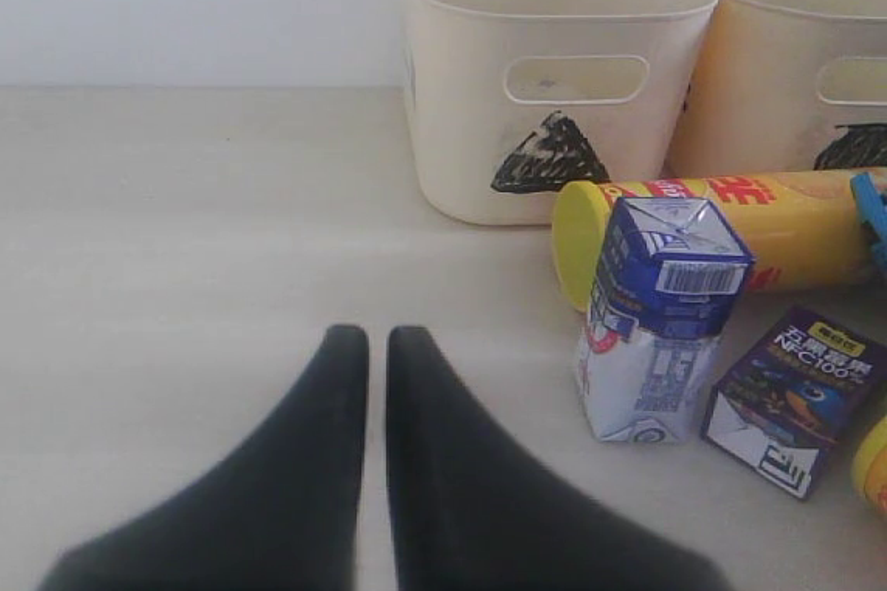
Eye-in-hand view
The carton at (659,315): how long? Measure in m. 0.115 meters
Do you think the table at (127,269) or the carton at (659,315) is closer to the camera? The carton
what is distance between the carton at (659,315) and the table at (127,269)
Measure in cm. 30.8 centimeters
